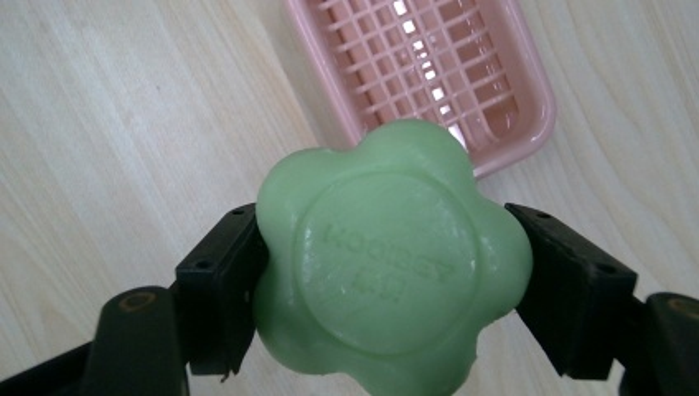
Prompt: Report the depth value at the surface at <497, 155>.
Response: 0.146 m.

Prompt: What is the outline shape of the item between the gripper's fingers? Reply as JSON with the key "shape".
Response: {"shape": "flower"}

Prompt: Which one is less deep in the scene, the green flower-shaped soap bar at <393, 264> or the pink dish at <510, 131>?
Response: The green flower-shaped soap bar, I think.

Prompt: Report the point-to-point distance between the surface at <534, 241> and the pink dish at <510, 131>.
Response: The distance is about 0.088 m.

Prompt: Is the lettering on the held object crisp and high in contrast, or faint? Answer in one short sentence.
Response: The lettering is faint and low in contrast.

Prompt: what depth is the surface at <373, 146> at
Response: Roughly 0.076 m.

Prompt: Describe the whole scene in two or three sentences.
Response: A black two-fingered gripper holds a green, flower-shaped object that looks like a bar of soap, with faint raised lettering on its face. Behind it, a pink plastic basket or dish with a grid of slats rests on a light wood-grain surface.

